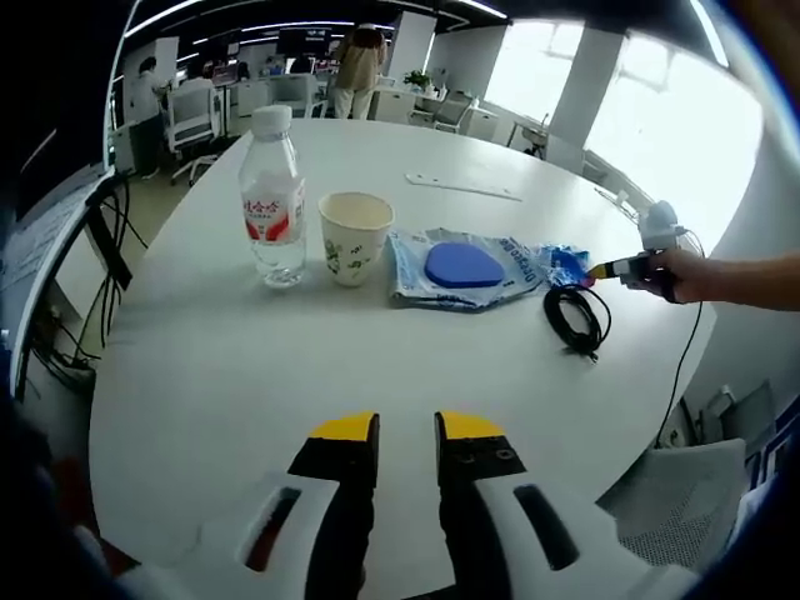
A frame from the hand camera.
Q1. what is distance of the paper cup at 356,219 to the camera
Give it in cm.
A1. Approx. 26.8 cm

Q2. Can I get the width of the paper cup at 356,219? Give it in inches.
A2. Approx. 2.3 in

